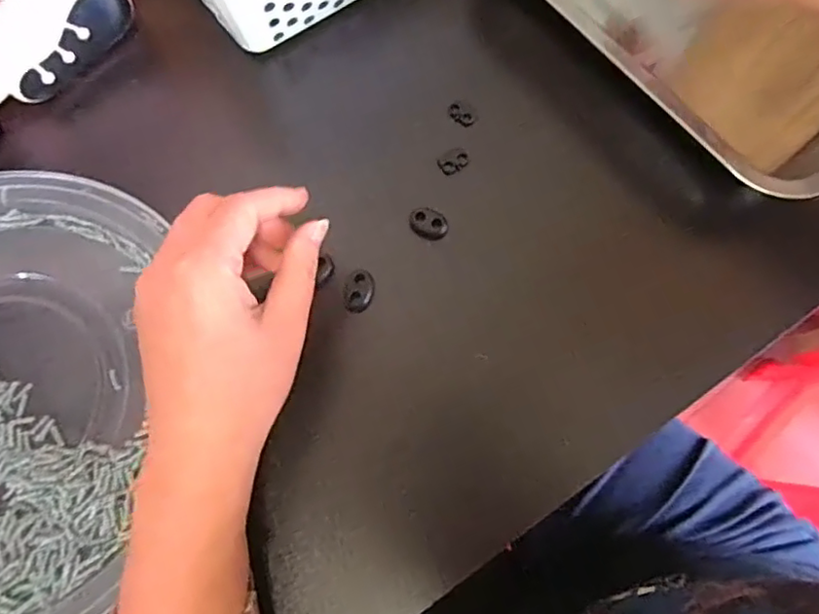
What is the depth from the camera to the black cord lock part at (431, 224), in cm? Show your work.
Opposite edges: (408, 223), (448, 223)
Physical size parallel to the image plane ≈ 2.3 cm
Size in the image = 448 − 408 = 40 px
Focal length ≈ 590 px
Distance = focal length × physical size / size in the image = 590 × 2.3 / 40 = 33.9 cm
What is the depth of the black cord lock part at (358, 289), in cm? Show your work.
Opposite edges: (359, 270), (359, 313)
Physical size parallel to the image plane ≈ 2.4 cm
Size in the image = 313 − 270 = 43 px
Distance = focal length × physical size / size in the image = 590 × 2.4 / 43 = 32.9 cm
